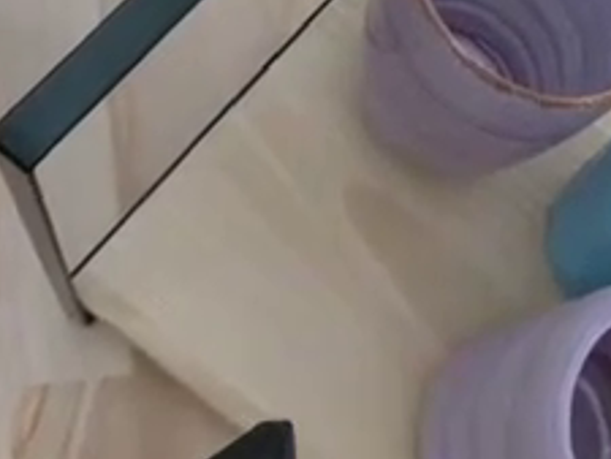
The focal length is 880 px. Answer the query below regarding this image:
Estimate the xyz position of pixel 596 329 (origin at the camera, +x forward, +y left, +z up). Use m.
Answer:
(0.238, -0.082, -0.028)

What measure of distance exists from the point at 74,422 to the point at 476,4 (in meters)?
0.218

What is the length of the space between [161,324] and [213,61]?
132mm

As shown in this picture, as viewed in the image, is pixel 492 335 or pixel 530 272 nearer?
pixel 492 335

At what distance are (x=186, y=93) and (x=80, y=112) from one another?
199mm

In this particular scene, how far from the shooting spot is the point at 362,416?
0.323 meters

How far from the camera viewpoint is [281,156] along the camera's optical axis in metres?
0.340

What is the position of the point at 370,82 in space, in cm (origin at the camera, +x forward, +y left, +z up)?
(32.9, -2.5, 5.4)

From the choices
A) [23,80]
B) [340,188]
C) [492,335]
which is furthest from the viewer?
[23,80]

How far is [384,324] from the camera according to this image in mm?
333

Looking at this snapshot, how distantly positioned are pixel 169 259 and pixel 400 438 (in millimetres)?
108

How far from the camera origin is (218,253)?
0.327 metres

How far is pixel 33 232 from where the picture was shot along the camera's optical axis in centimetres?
24.0

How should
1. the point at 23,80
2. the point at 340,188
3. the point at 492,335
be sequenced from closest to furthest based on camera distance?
the point at 492,335 < the point at 340,188 < the point at 23,80

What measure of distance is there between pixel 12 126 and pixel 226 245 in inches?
5.85

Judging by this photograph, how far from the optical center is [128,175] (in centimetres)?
37.2

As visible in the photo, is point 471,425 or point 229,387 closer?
point 471,425

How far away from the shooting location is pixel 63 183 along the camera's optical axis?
366mm

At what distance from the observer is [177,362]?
31.4 centimetres

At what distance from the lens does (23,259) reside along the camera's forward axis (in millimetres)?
356

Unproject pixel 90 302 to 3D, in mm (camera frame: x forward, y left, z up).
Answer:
(313, 74, -26)

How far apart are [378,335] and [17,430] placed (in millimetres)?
141

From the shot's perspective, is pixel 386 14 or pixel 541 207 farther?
pixel 541 207
